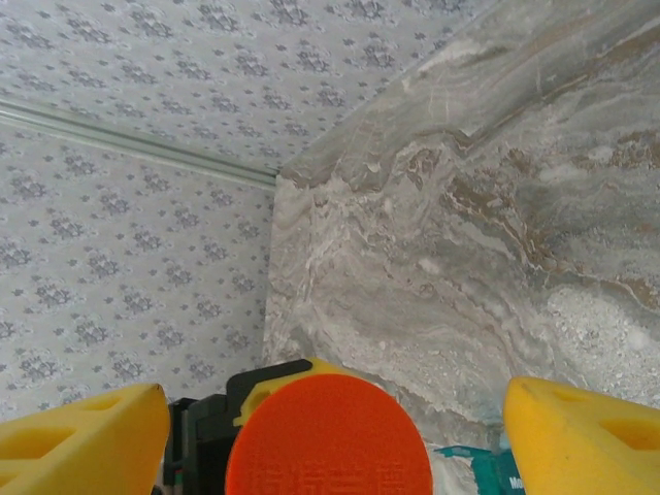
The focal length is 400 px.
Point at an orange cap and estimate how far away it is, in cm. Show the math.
Pixel: (328, 435)
Endpoints: (238, 434), (419, 434)
Size in pixels = 419 - 238 = 181 px
Physical size: about 4.5 cm
Distance = focal length * physical size / size in pixels = 400 * 4.5 / 181 = 9.9 cm
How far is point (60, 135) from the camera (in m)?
0.704
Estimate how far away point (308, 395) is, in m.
0.106
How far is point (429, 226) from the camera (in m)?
0.441
